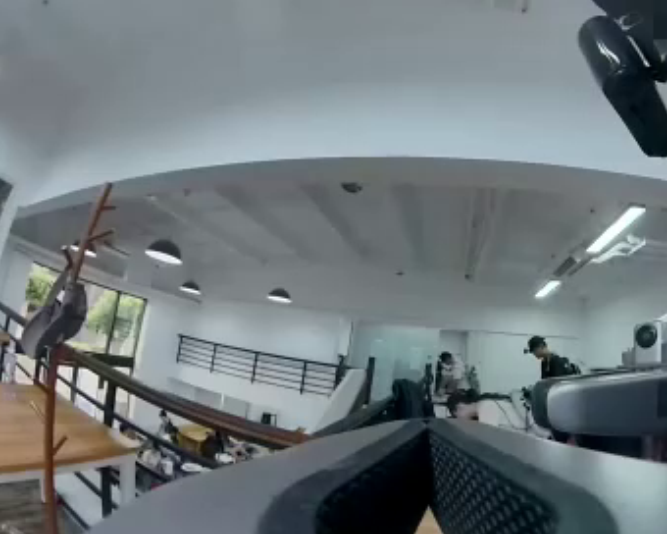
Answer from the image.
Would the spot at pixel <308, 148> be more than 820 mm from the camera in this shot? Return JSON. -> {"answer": true}
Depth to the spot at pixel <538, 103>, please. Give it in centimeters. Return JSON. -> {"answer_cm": 106.8}
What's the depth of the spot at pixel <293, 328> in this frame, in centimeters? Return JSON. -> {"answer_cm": 776.6}
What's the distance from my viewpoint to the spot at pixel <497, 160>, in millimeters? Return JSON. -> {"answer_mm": 1104}
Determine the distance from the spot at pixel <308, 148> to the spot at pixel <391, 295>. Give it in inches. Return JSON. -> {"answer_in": 225.7}
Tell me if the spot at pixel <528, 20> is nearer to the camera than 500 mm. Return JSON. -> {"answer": false}
